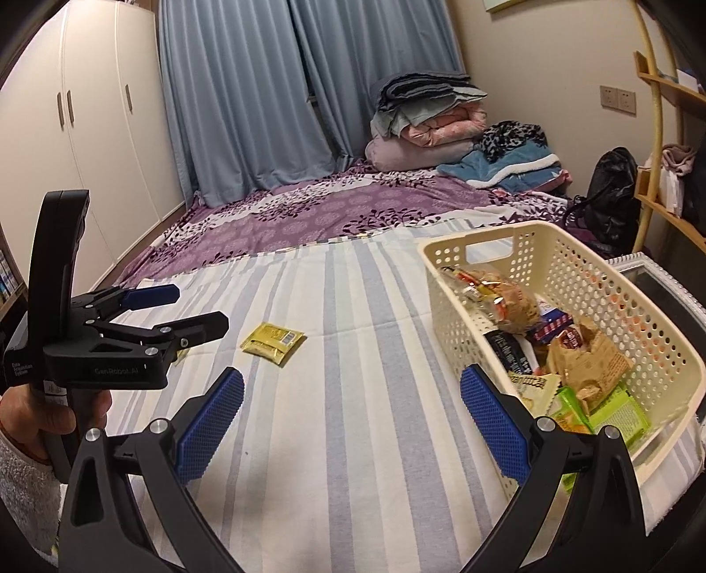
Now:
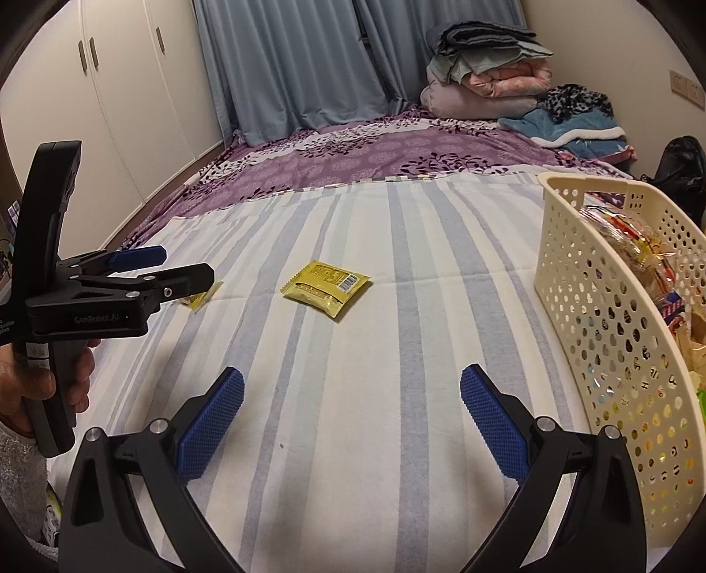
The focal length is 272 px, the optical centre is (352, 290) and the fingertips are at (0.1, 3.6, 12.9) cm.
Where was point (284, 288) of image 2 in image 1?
[243, 345]
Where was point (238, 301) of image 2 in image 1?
[208, 355]
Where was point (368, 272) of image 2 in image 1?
[303, 329]
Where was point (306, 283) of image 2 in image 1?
[258, 340]
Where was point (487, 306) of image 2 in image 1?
[392, 346]
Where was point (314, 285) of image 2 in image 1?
[264, 341]
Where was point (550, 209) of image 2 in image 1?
[425, 271]
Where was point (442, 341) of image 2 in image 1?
[355, 375]
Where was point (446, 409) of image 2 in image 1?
[357, 420]
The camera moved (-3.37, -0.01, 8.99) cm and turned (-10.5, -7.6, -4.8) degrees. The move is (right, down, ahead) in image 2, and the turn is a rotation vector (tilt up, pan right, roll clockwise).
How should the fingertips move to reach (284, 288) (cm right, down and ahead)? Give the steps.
Same point in image 1: (243, 345)
Lens distortion: small
With the camera's turn undone = (243, 345) rotated by (10.5, 7.6, 4.8) degrees = (283, 286)
Parallax in y = 286 - 288 = -2 px, too small to triangulate
Depth ~ 27.8 cm
Right of the camera ~ -7.1 cm
Down from the camera ~ -0.2 cm
Offset = (right, down, depth) - fingertips = (-7.1, -0.2, 27.8) - (0.1, 3.6, 12.9) = (-7.2, -3.8, 14.9) cm
If I closed now, would that point be between the fingertips? no
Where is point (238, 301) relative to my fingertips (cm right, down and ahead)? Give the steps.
Same point in image 1: (208, 355)
Lens distortion: too large to triangulate
Depth ~ 29.3 cm
Right of the camera ~ -13.1 cm
Down from the camera ~ 1.2 cm
Offset = (right, down, depth) - fingertips = (-13.1, 1.2, 29.3) - (0.1, 3.6, 12.9) = (-13.2, -2.4, 16.4) cm
If I closed now, would that point be between the fingertips? no
